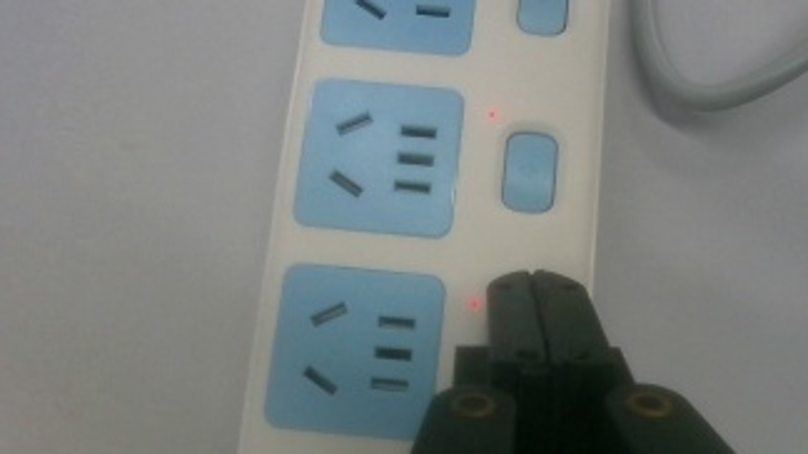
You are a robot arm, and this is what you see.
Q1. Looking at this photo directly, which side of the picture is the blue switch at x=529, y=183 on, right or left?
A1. Right

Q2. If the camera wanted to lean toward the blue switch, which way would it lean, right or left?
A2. Right

